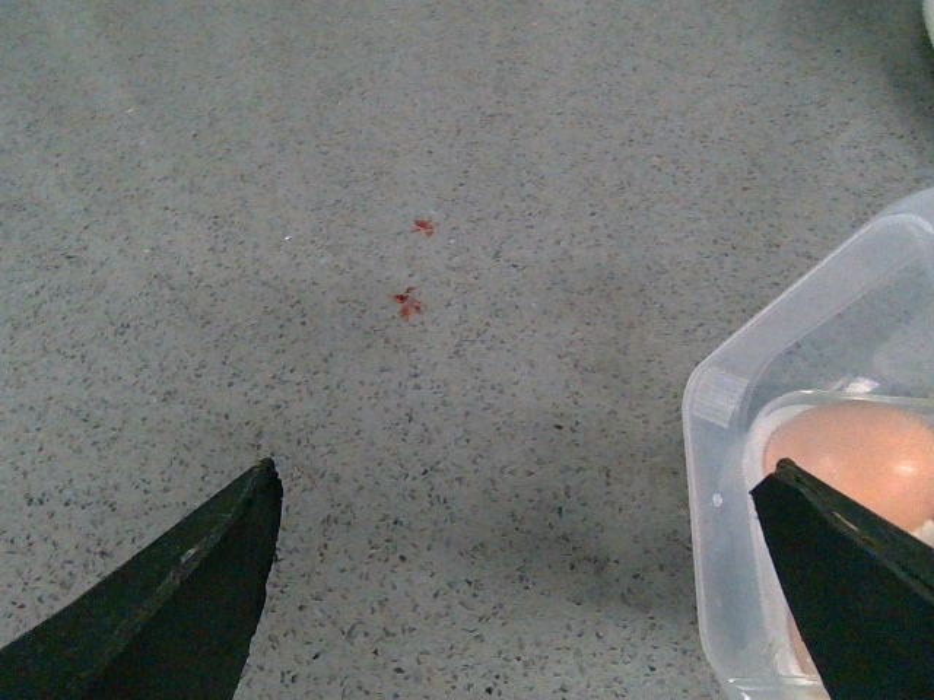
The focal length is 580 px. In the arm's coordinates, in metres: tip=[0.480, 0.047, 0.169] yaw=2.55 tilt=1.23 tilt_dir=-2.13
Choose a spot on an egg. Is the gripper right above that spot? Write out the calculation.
Egg: pixel (870, 448)
Where the gripper would land: (514, 651)
Error right in the image: about 0.098 m
Error up in the image: about 0.035 m
Image right, in the arm's axes = (cos(yaw), sin(yaw)) = (cos(2.55), sin(2.55)) = (-0.830, 0.558)
Image up, in the arm's axes = (-sin(yaw), cos(yaw)) = (-0.558, -0.830)
Move = error right * image right + error up * image up = 0.098 * (-0.830, 0.558) + 0.035 * (-0.558, -0.830) = (-0.101, 0.026) m
Target = tip + move = (0.480, 0.047) + (-0.101, 0.026) = (0.379, 0.073) m
Length of the move = sqrt((-0.101)^2 + 0.026^2) = 0.104 m
Lined up (within 0.02 m)? 0.104 >= 0.02, so no
